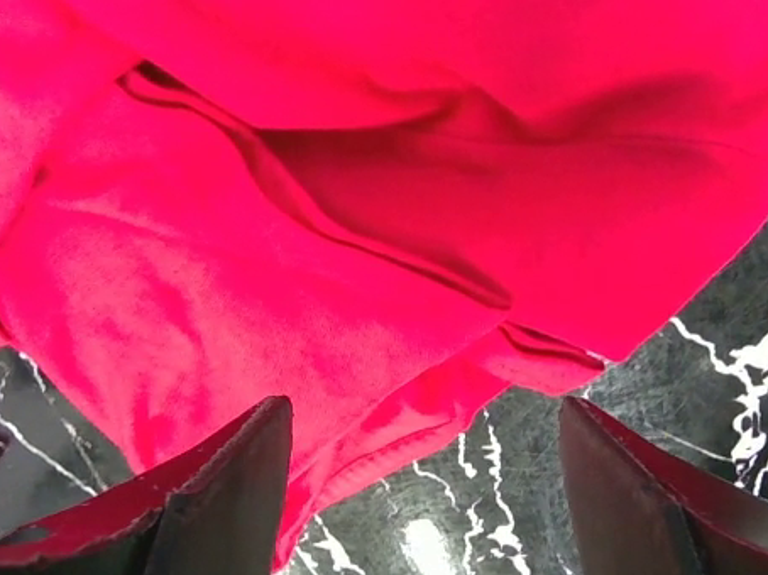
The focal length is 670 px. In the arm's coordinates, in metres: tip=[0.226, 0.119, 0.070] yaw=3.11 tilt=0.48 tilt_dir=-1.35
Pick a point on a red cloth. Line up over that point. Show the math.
Red cloth: pixel (476, 142)
Going straight down, the gripper lands at: (442, 347)
Gap right in the image: about 0.007 m
Gap up in the image: about 0.053 m
Image right, in the arm's axes = (cos(yaw), sin(yaw)) = (cos(3.11), sin(3.11)) = (-1.000, 0.032)
Image up, in the arm's axes = (-sin(yaw), cos(yaw)) = (-0.032, -1.000)
Move = gap right * image right + gap up * image up = 0.007 * (-1.000, 0.032) + 0.053 * (-0.032, -1.000) = (-0.009, -0.053) m
Target = tip + move = (0.226, 0.119) + (-0.009, -0.053) = (0.217, 0.066) m
Length of the move = sqrt((-0.009)^2 + (-0.053)^2) = 0.054 m
Lined up to begin with (within 0.02 m)? 0.054 >= 0.02, so no
